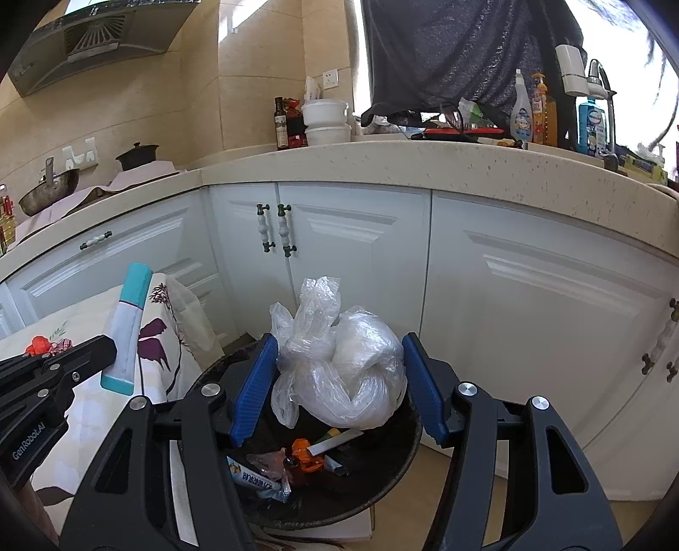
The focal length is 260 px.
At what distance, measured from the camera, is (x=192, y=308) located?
20.68 inches

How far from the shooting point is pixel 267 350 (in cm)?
10.0

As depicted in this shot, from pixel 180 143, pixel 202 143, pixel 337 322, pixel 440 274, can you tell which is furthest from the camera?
pixel 180 143

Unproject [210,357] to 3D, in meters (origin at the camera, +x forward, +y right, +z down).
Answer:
(0.540, -0.307, 0.197)

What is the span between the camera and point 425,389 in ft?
0.266

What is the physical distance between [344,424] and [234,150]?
3.298ft

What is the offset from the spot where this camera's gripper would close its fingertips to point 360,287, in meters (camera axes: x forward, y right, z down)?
(0.362, 0.036, -0.011)

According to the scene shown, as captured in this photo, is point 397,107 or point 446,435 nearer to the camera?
point 446,435

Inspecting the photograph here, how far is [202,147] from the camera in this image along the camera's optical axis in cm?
92.6

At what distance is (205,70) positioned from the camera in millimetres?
726

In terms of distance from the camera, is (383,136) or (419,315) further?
(383,136)

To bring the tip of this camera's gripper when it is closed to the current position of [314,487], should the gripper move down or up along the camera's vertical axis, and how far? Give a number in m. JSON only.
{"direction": "down", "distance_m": 0.248}

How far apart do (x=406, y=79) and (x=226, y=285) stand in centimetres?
104.8

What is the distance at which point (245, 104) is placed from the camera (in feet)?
2.680

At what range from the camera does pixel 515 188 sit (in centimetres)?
22.7

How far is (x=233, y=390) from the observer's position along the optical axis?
0.247ft

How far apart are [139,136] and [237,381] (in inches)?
55.65

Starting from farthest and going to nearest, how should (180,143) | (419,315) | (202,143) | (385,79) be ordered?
1. (180,143)
2. (202,143)
3. (385,79)
4. (419,315)

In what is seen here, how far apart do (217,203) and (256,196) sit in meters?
0.250

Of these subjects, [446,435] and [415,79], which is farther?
[415,79]

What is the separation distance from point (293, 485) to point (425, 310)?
343 millimetres

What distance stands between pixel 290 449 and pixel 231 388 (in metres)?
0.333

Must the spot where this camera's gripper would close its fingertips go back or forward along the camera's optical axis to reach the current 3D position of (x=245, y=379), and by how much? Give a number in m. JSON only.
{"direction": "back", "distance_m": 0.049}

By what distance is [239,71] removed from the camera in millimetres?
736

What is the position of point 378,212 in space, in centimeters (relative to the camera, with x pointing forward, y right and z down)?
(39.8, 5.9, -9.5)

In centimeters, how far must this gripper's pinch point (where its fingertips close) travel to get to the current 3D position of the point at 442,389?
6.3

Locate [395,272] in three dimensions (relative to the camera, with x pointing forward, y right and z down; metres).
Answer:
(0.424, 0.089, -0.002)
